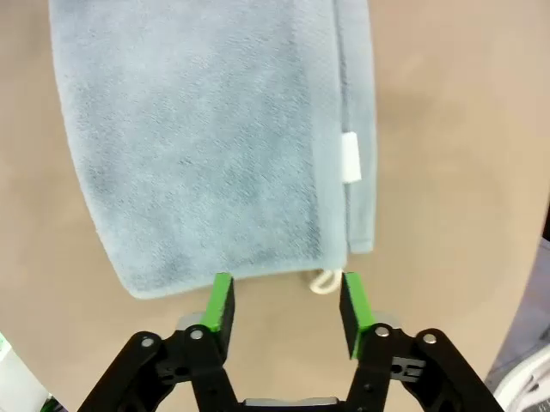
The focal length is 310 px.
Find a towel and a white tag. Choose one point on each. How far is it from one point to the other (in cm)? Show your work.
Towel: at (209, 109), depth ≈ 17.0 cm
White tag: at (350, 145), depth ≈ 18.6 cm
Difference across the image ≈ 8.6 cm
Depth difference = 18.6 − 17.0 = 1.6 cm
Distance = √(difference across the image² + depth difference²) = √(8.6² + 1.6²) = 8.7 cm
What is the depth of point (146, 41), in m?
0.149
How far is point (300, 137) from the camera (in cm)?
18.1
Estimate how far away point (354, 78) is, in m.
0.170
